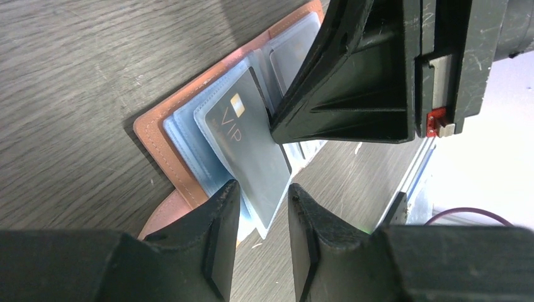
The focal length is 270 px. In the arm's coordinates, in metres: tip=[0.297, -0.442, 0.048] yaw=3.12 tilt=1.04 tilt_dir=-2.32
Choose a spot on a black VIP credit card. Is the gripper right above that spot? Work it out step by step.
Black VIP credit card: pixel (236, 119)
Going straight down, the gripper lands at: (245, 181)
Gap right in the image: about -0.005 m
Gap up in the image: about 0.036 m
Image right, in the arm's axes = (cos(yaw), sin(yaw)) = (cos(3.12), sin(3.12)) = (-1.000, 0.022)
Image up, in the arm's axes = (-sin(yaw), cos(yaw)) = (-0.022, -1.000)
Move = gap right * image right + gap up * image up = -0.005 * (-1.000, 0.022) + 0.036 * (-0.022, -1.000) = (0.004, -0.036) m
Goal = tip + move = (0.297, -0.442) + (0.004, -0.036) = (0.301, -0.478) m
Distance to move = sqrt(0.004^2 + (-0.036)^2) = 0.036 m
Lined up (within 0.02 m)? 0.036 >= 0.02, so no
